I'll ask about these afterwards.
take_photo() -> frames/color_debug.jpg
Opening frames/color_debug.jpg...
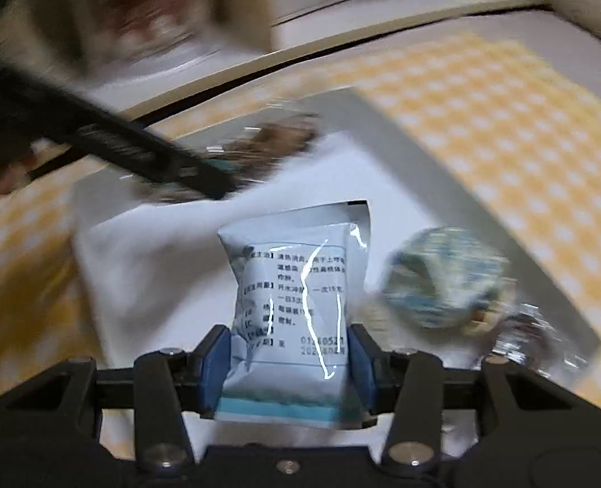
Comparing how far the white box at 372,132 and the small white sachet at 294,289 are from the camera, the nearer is the small white sachet.
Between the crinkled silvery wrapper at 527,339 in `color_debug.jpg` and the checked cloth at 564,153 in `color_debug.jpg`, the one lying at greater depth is the checked cloth.
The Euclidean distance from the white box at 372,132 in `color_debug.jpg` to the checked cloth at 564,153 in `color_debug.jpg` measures 9.3 inches.
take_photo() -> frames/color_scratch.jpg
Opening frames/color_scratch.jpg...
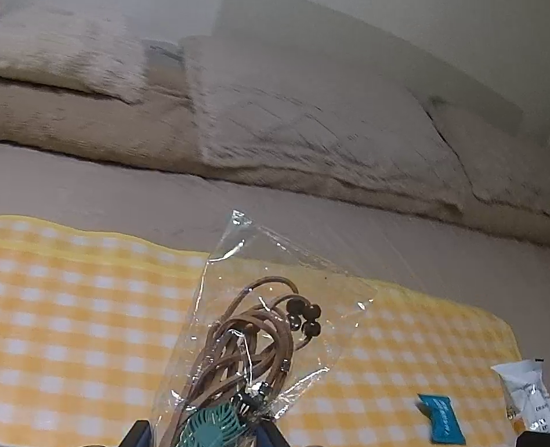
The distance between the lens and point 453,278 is 31.7 inches.
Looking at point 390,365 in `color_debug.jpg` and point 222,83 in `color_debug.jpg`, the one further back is point 222,83 in `color_debug.jpg`.
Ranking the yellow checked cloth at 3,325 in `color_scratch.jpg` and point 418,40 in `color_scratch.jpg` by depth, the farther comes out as point 418,40 in `color_scratch.jpg`.
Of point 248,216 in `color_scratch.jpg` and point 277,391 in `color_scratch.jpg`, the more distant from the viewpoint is point 248,216 in `color_scratch.jpg`.
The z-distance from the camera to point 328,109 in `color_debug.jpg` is 15.0 inches.
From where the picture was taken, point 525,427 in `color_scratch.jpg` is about 9.4 inches away.
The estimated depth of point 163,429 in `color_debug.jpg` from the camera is 2.4 inches.
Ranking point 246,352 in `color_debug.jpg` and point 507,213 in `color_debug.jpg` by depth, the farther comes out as point 507,213 in `color_debug.jpg`.
